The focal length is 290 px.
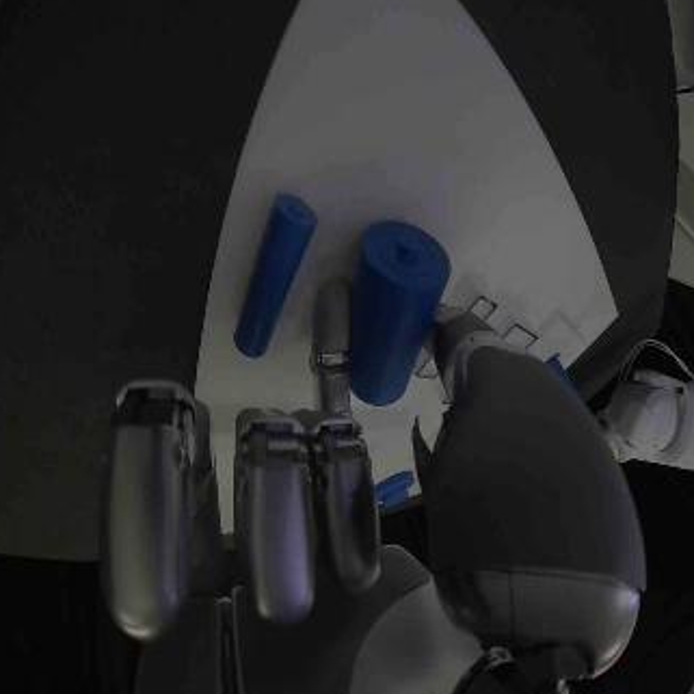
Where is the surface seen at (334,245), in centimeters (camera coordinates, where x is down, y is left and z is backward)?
(-3.1, 0.5, -11.0)

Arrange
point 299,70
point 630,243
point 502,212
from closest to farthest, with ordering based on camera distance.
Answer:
1. point 299,70
2. point 502,212
3. point 630,243

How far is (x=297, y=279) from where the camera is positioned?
11.5 centimetres

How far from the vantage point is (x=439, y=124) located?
0.292 feet

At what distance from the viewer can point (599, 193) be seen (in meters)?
0.128

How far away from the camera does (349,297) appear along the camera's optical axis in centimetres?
12.0

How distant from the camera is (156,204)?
0.082 m

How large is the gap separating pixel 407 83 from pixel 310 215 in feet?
0.154

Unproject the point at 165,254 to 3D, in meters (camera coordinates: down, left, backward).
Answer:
(-0.028, 0.066, -0.093)

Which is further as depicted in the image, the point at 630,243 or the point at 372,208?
the point at 630,243

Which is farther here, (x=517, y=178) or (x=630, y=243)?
(x=630, y=243)

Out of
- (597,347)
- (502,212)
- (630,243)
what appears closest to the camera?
(502,212)

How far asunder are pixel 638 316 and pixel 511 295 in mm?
365

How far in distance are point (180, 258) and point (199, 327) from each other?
0.094 feet

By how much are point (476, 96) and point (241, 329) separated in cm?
11.1

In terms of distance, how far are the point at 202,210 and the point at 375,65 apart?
66 millimetres

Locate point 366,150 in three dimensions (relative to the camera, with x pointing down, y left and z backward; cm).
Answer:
(-5.3, -0.5, -9.0)

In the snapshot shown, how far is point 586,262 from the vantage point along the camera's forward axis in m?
0.168

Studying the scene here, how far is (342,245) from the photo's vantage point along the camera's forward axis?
111mm

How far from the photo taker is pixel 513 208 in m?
0.120

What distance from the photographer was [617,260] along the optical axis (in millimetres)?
180

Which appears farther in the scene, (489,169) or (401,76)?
(489,169)

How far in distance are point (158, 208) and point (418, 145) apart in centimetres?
9.0
